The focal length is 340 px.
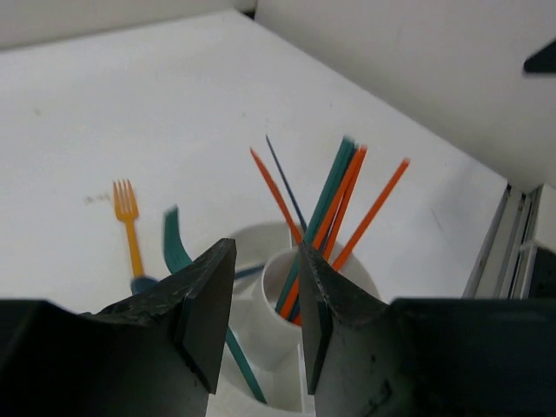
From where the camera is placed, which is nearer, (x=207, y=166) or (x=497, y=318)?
(x=497, y=318)

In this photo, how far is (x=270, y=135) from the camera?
52.2 centimetres

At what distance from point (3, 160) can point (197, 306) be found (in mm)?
409

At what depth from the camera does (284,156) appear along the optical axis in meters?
0.499

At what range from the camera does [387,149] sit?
579 mm

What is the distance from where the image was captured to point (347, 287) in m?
0.092

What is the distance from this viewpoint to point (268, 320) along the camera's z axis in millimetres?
220

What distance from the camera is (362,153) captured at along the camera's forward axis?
0.709ft

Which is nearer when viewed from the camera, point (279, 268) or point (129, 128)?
point (279, 268)

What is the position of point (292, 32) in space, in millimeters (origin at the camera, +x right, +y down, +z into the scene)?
(34, -421, 797)

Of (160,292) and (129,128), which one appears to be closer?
(160,292)

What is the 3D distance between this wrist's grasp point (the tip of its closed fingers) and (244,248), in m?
0.145

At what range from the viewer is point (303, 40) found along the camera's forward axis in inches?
31.08

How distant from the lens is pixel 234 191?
430mm

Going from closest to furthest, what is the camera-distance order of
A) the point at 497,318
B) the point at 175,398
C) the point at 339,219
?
the point at 497,318, the point at 175,398, the point at 339,219

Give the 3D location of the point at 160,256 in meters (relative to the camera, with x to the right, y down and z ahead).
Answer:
(-0.120, 0.046, 0.348)

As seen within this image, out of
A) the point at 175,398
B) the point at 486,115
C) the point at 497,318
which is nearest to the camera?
the point at 497,318

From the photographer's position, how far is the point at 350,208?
1.527ft

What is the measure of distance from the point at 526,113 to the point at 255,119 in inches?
18.73

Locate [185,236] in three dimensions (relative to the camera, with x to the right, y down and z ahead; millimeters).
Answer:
(-100, 27, 370)

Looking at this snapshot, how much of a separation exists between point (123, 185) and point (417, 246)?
376 mm

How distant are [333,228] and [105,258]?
229 millimetres

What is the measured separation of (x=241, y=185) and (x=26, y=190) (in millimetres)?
234

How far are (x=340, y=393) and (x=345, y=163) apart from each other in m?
0.178

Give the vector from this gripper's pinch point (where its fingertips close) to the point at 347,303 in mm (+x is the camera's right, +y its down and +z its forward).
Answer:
(22, 5, -69)

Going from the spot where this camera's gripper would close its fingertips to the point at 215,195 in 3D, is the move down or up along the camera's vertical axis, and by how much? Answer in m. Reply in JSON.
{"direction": "up", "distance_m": 0.036}

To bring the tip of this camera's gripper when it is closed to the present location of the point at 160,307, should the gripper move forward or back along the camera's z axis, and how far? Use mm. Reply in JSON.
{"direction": "back", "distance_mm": 73}
